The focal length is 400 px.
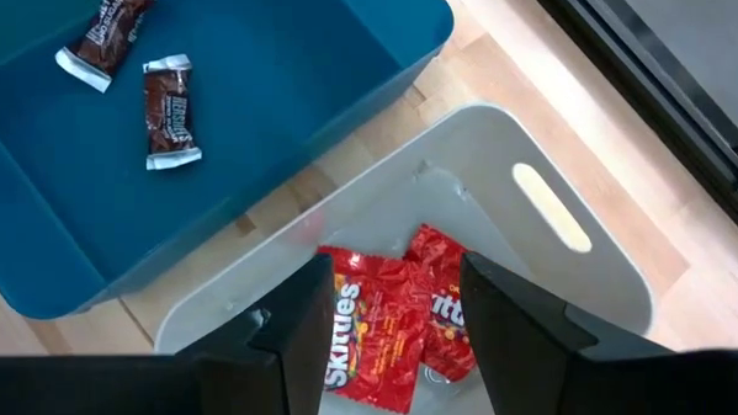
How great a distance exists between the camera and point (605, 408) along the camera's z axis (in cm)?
5.4

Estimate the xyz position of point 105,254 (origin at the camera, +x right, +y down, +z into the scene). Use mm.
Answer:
(-155, 28, 235)

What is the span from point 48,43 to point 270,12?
0.142 m

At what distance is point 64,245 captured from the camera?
0.749 ft

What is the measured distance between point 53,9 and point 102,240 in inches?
5.73

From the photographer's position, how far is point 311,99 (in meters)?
0.270

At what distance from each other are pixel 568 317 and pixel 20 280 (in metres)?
0.216

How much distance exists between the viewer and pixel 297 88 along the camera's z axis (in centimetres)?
27.1

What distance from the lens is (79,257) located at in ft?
0.757

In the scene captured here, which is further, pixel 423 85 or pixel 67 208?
pixel 423 85

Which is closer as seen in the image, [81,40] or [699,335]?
[81,40]

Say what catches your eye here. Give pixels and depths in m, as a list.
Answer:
- grey tray (556, 233): 0.217 m

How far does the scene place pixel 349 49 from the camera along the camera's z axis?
0.920 ft

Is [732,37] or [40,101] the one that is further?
[732,37]

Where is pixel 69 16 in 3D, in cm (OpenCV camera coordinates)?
(-19.1, -12.2, 25.3)

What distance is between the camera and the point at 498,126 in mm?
202

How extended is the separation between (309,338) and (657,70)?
1.107ft

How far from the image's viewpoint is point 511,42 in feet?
0.983
